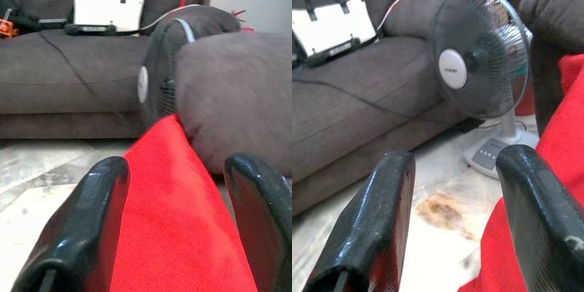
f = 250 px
Query: Say the depth of the surface at (130, 114).
Result: 37.1 inches
Query: I want to know how far the pillow at (171, 213) is from the camera.
Result: 8.7 inches
Query: Give me the range from the camera to the surface at (155, 42).
Result: 26.2 inches
Query: Estimate how far from the lens the surface at (193, 254) is.
Result: 7.2 inches
